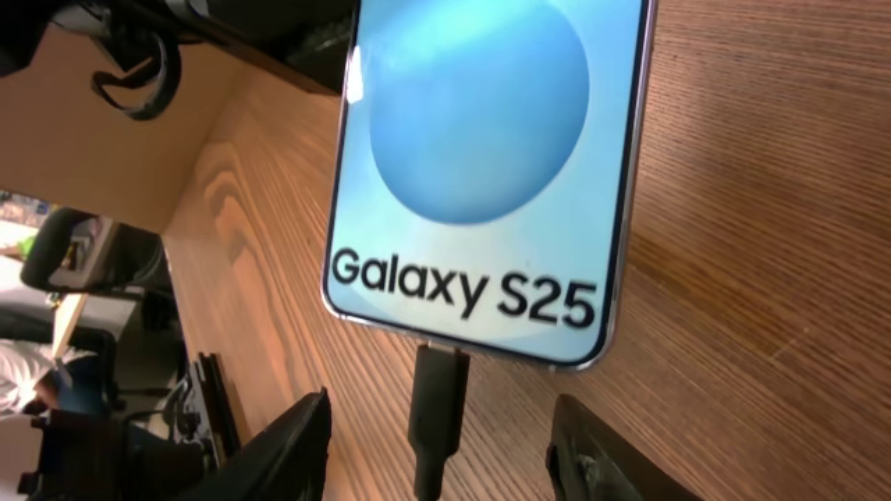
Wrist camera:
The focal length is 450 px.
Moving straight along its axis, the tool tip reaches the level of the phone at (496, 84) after 2 centimetres.
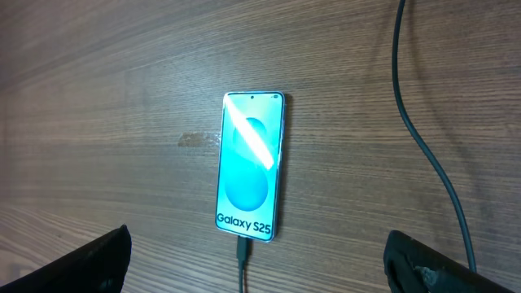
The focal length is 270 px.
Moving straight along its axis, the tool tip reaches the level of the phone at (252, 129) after 18 centimetres.
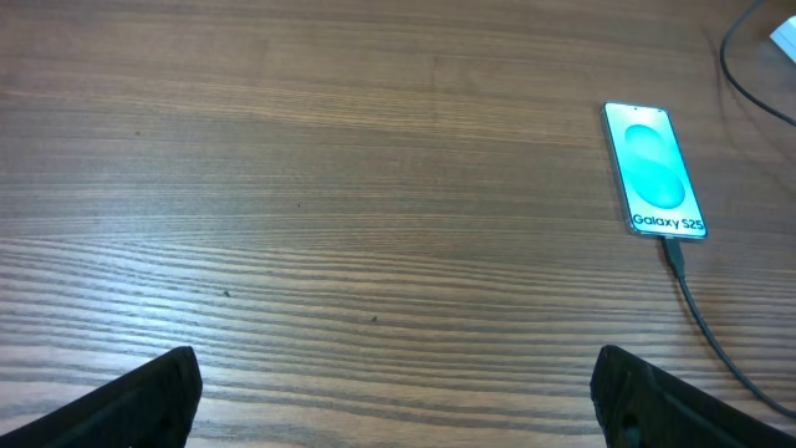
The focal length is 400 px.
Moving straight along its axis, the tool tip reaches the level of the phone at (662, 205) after 26 centimetres.
